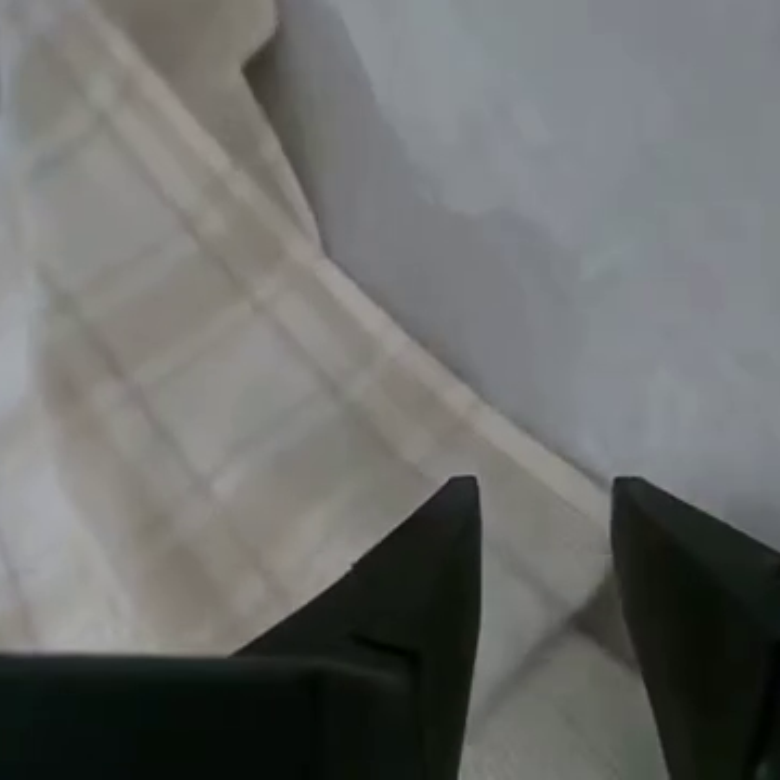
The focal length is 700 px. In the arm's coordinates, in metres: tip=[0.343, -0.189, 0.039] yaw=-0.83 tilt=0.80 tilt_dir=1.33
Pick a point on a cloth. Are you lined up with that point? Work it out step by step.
Cloth: at (139, 425)
Spot straight below the gripper: (635, 540)
Offset right in the picture ≈ -0.163 m
Offset up in the picture ≈ 0.045 m
Picture right, in the arm's axes = (cos(yaw), sin(yaw)) = (cos(-0.83), sin(-0.83)) = (0.675, -0.738)
Picture up, in the arm's axes = (-sin(yaw), cos(yaw)) = (0.738, 0.675)
Move = offset right · picture right + offset up · picture up = -0.163 · (0.675, -0.738) + 0.045 · (0.738, 0.675) = (-0.077, 0.151) m
Target = tip + move = (0.343, -0.189) + (-0.077, 0.151) = (0.266, -0.038) m
Distance to move = √((-0.077)² + 0.151²) = 0.169 m
Lined up (within 0.02 m)? 0.169 ≥ 0.02, so no
